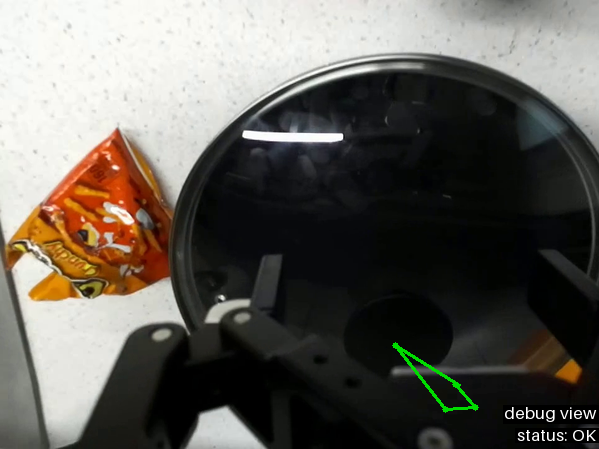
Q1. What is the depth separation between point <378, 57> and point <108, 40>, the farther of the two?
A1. 4.3 centimetres

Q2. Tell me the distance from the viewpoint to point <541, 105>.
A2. 24.0 centimetres

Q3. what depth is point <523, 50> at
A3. 27.7 centimetres

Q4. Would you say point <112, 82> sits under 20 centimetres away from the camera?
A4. no

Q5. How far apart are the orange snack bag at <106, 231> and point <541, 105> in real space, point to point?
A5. 27.4 centimetres

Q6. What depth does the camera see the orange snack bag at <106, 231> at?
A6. 30.5 centimetres

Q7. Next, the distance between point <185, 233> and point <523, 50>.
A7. 24.1 centimetres

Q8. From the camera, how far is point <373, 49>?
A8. 28.5 centimetres

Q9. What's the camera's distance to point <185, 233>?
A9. 29.0 centimetres

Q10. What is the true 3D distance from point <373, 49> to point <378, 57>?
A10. 3.6 centimetres

